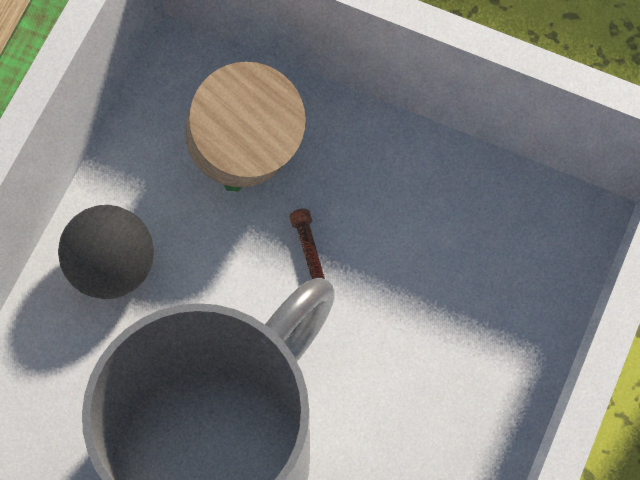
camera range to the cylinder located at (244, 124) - 599 mm
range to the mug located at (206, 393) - 606 mm
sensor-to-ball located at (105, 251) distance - 592 mm
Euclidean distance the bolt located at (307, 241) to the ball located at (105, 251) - 89 mm
